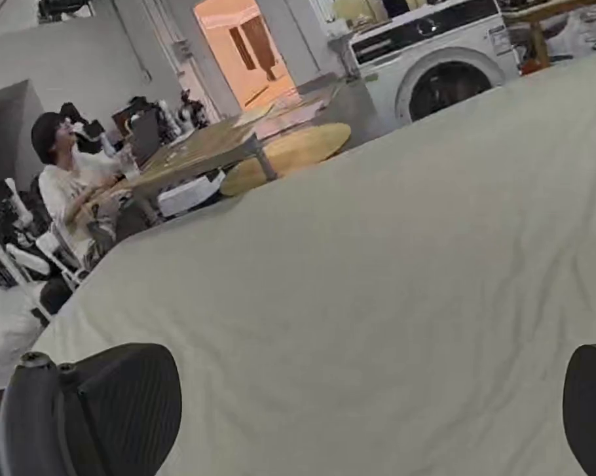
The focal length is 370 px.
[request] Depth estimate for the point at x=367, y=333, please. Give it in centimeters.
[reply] ~48.0 cm
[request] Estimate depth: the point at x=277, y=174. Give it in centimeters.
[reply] ~176.1 cm
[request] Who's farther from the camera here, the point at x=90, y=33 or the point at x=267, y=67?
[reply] the point at x=267, y=67
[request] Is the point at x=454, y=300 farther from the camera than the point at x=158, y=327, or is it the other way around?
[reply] the point at x=158, y=327
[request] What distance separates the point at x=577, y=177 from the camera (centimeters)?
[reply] ~47.2 cm
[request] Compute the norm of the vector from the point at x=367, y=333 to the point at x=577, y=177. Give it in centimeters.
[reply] ~41.3 cm
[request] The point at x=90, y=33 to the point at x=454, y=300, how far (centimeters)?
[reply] ~663.9 cm
